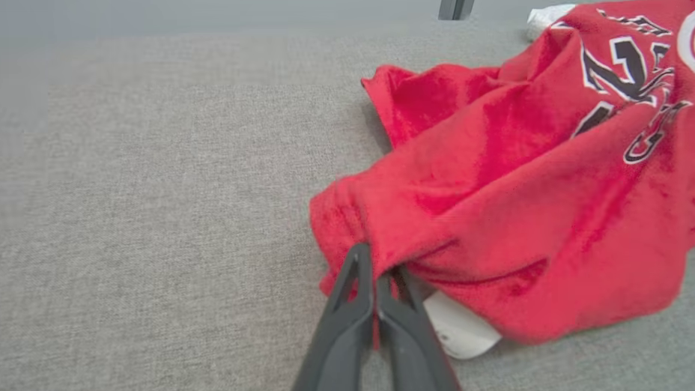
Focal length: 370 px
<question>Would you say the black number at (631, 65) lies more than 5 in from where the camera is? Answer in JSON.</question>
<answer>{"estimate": true}</answer>
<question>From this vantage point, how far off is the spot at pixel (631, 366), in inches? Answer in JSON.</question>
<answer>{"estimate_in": 5.6}</answer>
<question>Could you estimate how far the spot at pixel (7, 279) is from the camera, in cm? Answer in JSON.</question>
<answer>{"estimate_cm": 17.2}</answer>
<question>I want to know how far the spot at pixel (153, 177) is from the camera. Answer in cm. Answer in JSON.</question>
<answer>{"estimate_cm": 21.1}</answer>
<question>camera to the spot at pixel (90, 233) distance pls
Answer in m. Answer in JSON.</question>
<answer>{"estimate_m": 0.187}</answer>
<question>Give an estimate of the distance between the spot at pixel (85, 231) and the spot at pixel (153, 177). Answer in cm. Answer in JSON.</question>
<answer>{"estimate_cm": 4.2}</answer>
